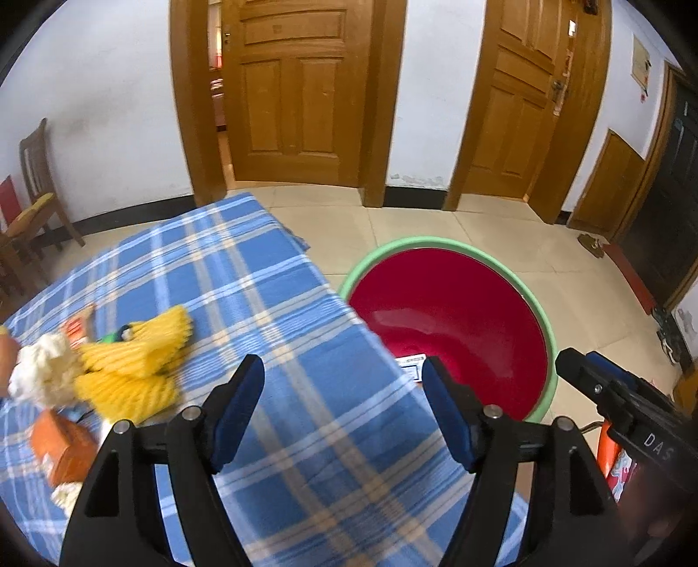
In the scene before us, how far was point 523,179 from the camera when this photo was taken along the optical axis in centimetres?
151.0

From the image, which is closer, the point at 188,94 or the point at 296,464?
the point at 296,464

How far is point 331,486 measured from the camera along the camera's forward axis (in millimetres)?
129

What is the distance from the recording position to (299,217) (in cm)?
126.5

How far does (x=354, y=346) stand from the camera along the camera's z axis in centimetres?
19.7

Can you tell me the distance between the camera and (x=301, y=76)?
1018 mm

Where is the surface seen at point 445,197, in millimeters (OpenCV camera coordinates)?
(539, -494, 1332)

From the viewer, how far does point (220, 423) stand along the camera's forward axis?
0.064 m

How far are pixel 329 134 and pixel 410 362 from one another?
1.262 metres

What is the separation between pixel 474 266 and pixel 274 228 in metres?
0.246

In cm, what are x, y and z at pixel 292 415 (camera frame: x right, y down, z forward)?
(-3.5, 8.3, 15.9)

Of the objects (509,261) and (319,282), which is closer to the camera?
(319,282)

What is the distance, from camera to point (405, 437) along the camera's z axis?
152 millimetres

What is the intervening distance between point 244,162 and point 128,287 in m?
1.451

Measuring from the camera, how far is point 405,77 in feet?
2.781

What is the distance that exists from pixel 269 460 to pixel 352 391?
0.241ft

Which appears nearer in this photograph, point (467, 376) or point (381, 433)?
point (381, 433)
